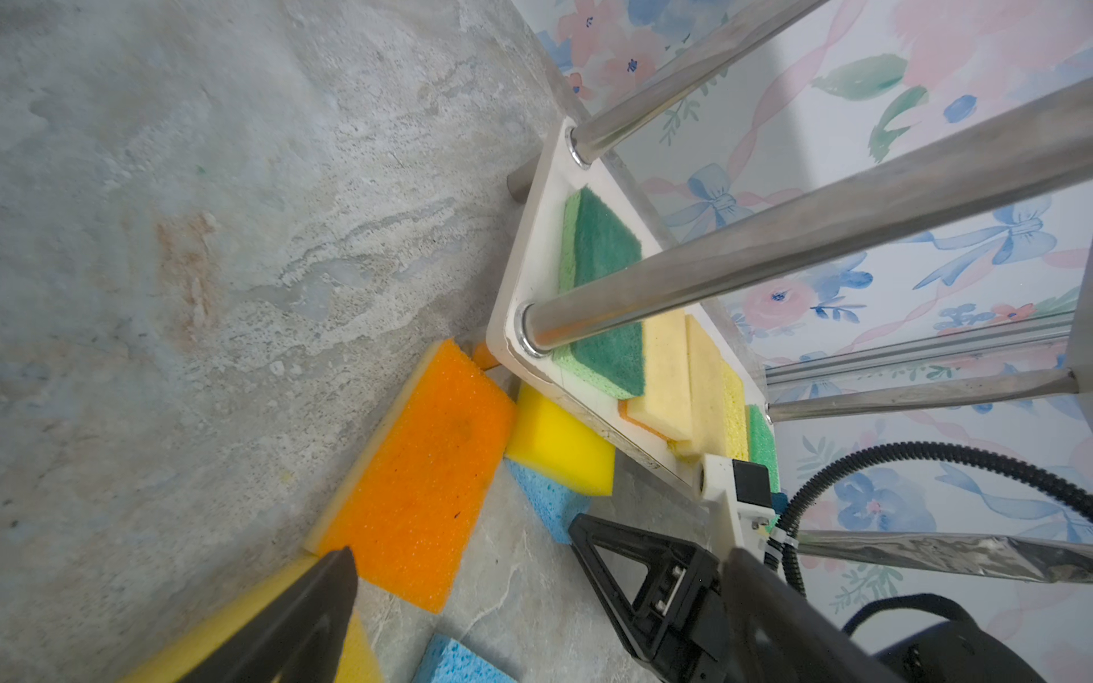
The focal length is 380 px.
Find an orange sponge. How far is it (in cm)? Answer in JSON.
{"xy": [404, 508], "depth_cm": 18.5}
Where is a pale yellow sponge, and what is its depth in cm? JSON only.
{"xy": [555, 447], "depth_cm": 24.5}
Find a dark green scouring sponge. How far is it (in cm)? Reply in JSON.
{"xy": [601, 247], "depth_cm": 24.5}
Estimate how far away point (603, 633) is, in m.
0.297
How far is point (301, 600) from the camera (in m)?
0.074
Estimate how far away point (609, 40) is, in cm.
43.9
